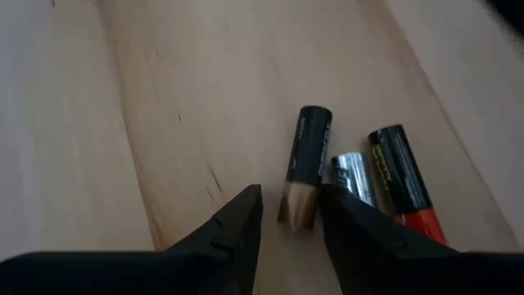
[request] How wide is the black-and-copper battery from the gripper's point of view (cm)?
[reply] 1.4 cm
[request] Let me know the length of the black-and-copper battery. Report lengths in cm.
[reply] 4.8 cm
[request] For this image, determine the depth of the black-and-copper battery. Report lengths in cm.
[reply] 9.8 cm
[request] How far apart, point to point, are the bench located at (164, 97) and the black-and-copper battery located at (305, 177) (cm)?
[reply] 7.2 cm
